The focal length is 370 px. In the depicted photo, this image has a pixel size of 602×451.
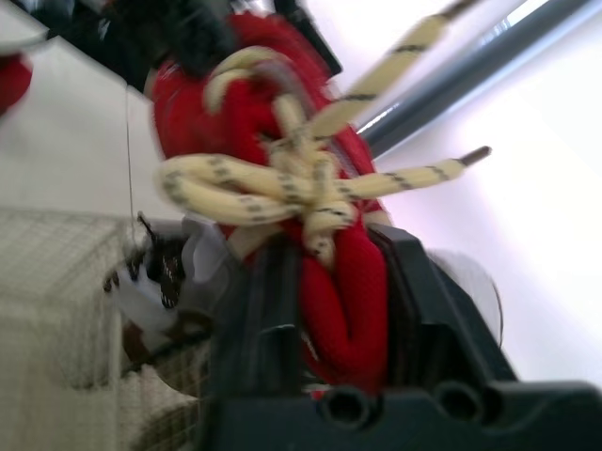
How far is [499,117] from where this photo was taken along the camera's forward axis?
2.636 ft

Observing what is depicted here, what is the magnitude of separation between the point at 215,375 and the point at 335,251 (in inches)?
1.30

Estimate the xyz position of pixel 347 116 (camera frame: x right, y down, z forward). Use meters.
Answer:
(0.009, -0.022, 0.072)

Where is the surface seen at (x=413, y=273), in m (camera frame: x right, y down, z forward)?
(0.021, 0.009, 0.070)

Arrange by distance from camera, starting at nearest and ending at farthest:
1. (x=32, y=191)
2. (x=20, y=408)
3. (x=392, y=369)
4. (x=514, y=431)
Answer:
(x=514, y=431) < (x=392, y=369) < (x=20, y=408) < (x=32, y=191)

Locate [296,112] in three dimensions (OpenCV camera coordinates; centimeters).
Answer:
(-0.1, -2.5, 7.9)

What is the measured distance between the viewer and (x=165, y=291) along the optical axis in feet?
0.640

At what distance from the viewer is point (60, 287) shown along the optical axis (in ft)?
1.092

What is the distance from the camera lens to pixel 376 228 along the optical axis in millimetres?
86

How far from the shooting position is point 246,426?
5.4cm

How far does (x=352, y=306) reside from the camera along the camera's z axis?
72 mm

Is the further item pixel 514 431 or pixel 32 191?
pixel 32 191

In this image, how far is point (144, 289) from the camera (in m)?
0.192

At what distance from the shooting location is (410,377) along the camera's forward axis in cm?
6.6

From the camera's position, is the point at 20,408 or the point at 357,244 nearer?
the point at 357,244

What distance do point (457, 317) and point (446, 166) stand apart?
35mm

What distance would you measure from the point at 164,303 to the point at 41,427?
18.0 centimetres

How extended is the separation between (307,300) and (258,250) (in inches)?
0.76

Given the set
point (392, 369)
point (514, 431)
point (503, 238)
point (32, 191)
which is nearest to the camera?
point (514, 431)

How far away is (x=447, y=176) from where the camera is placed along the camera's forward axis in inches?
3.13

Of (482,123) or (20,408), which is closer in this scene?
(20,408)

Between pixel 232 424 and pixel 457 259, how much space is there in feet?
0.588

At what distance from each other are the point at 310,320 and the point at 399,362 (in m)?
0.018
